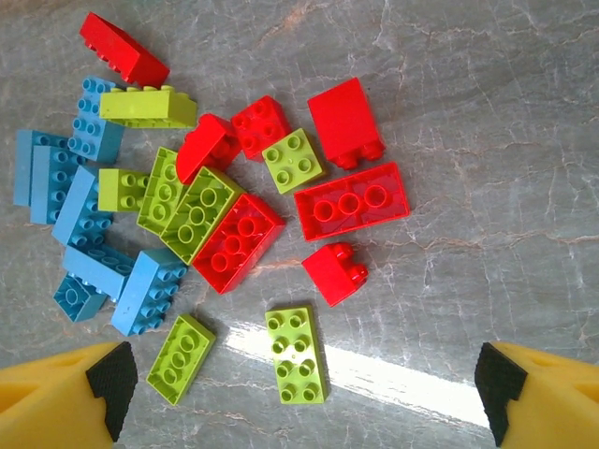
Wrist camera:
### Which way should the camera pan to push the lime green lego at (185, 348) further from the centre of the view, left or right?
right

### Which side, right or left, should the arm veer to deliberately nudge the lime green lego at (185, 348)?
left

